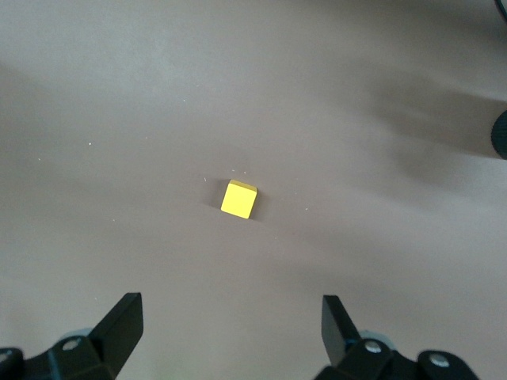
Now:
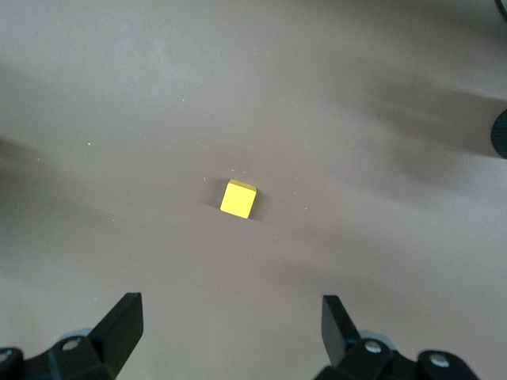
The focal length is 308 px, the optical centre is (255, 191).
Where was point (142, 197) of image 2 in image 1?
[142, 197]
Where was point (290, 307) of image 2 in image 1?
[290, 307]
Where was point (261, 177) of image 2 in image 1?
[261, 178]
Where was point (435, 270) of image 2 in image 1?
[435, 270]
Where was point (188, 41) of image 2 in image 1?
[189, 42]
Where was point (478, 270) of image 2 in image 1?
[478, 271]
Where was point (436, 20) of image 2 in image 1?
[437, 21]
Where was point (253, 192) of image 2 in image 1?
[254, 193]
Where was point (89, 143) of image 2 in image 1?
[89, 143]
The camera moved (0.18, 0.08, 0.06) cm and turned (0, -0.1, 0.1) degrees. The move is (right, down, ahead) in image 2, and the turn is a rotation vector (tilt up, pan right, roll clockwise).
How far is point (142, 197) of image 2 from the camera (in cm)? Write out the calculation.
In image 1: (142, 197)
Lens distortion: small
Without the rotation = (142, 197) rotated by (0, 0.1, -0.1) degrees = (143, 197)
Parallax in x = 143 - 142 = 1 px, too small to triangulate
Estimated depth: about 57.1 cm
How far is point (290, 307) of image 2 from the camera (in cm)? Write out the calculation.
In image 1: (290, 307)
Lens distortion: small
Without the rotation = (290, 307) rotated by (0, 0.1, -0.1) degrees = (291, 307)
Parallax in x = 291 - 290 = 1 px, too small to triangulate
Estimated depth: about 59.9 cm
